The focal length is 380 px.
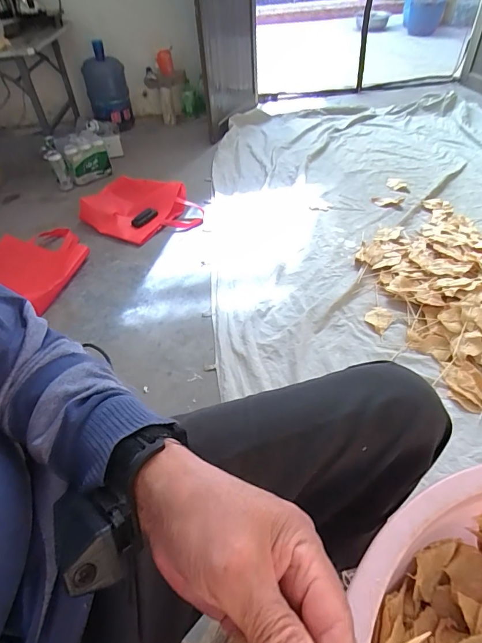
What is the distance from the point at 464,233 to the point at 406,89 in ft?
4.140

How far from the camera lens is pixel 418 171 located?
1609 millimetres

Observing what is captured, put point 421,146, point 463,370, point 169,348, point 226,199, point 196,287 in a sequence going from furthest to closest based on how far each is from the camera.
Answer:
point 421,146 > point 226,199 > point 196,287 > point 169,348 > point 463,370

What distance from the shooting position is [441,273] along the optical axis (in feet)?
3.564

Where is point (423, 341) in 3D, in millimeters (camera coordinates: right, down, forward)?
(461, 52, 967)

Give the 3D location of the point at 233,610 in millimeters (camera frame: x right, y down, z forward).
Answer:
(-4, 131, 173)

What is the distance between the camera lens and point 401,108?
2.013 meters

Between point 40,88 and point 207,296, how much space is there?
1.539 meters

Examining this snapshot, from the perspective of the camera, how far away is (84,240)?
53.17 inches

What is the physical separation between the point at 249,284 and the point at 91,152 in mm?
898

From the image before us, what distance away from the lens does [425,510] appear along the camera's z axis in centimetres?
30.7

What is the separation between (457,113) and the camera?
1.975m

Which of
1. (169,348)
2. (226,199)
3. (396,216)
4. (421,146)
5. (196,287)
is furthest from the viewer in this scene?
(421,146)

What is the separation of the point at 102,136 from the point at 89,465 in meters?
1.685

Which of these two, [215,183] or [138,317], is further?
[215,183]

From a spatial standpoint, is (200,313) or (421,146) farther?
(421,146)

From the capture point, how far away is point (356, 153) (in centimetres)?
174.0

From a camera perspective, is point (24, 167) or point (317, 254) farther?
point (24, 167)

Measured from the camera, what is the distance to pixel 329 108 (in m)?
2.024

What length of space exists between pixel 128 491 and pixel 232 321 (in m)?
0.848

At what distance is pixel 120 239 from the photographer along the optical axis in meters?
1.335

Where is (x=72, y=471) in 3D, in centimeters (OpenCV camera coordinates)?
(-11.6, 10.3, 26.3)

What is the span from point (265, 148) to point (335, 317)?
106.4 centimetres
